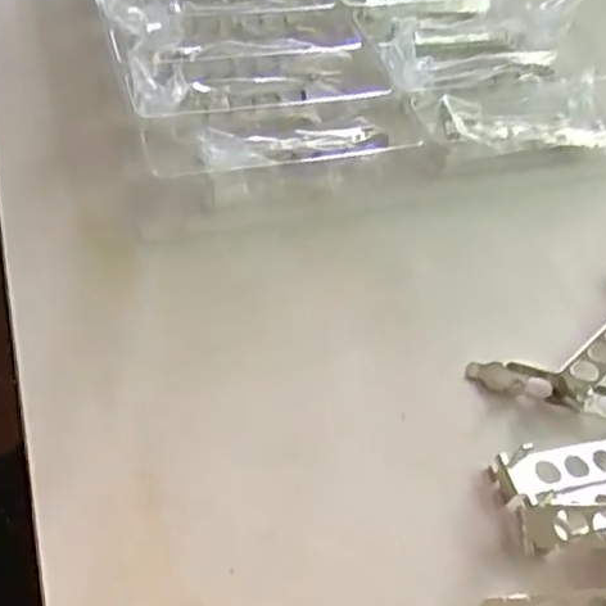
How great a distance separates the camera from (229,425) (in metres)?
0.344

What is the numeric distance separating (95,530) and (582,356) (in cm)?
24.2

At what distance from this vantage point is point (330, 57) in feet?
1.551

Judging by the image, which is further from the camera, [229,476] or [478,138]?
[478,138]

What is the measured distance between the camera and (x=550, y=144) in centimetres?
47.4

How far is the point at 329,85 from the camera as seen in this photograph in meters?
0.470

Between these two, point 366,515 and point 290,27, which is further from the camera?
point 290,27

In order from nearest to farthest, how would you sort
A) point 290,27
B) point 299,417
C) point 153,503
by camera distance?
point 153,503 < point 299,417 < point 290,27

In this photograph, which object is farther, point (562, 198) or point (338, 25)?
point (338, 25)

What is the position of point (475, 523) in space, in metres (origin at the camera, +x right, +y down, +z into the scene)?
(0.075, 0.095, 0.328)

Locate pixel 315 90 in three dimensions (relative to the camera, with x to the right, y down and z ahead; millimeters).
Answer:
(8, -133, 466)

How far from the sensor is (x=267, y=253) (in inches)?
16.19

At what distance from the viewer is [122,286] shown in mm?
392

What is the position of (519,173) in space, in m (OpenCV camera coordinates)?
(0.136, -0.081, 0.465)

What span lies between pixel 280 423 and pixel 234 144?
6.31 inches

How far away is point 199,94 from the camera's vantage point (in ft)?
1.448

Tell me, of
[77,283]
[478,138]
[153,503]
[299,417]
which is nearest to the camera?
[153,503]

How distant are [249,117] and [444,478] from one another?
9.38 inches

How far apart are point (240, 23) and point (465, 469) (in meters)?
0.342

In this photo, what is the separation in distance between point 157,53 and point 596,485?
34.4 cm

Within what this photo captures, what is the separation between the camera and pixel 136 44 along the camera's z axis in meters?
0.454

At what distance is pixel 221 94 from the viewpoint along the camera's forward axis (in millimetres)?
449

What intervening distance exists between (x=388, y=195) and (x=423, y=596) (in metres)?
0.228
